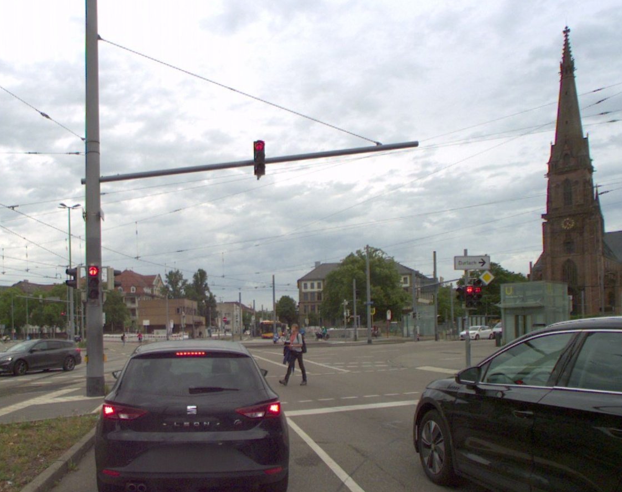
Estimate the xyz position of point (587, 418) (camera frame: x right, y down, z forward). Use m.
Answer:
(1.63, 1.06, 3.64)

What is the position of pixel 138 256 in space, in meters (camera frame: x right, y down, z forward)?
(-9.17, 0.41, 27.20)

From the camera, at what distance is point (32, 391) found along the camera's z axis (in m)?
13.2

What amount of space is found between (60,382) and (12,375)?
4941 mm

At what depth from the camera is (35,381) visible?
1663cm

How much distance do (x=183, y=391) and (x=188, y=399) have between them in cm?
9

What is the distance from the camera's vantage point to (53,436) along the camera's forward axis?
20.7ft

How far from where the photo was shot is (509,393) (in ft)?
14.7

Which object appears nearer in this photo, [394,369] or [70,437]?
[70,437]

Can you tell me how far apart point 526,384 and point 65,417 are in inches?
274

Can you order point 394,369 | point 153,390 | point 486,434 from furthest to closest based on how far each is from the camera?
point 394,369, point 486,434, point 153,390

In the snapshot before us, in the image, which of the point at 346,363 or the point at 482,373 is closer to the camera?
the point at 482,373

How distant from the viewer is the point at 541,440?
4.03 metres

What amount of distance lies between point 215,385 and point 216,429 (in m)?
0.35

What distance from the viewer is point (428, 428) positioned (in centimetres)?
567

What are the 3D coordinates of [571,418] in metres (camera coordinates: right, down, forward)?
(1.59, 1.10, 3.76)

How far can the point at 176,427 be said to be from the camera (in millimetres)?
4097

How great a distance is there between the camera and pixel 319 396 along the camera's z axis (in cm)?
1281

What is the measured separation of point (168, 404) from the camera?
13.4ft

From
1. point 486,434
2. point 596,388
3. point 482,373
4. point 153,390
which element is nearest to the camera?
point 596,388

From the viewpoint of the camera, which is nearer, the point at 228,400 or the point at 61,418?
the point at 228,400

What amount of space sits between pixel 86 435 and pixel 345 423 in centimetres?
436

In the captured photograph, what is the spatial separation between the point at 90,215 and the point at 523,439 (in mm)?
11087
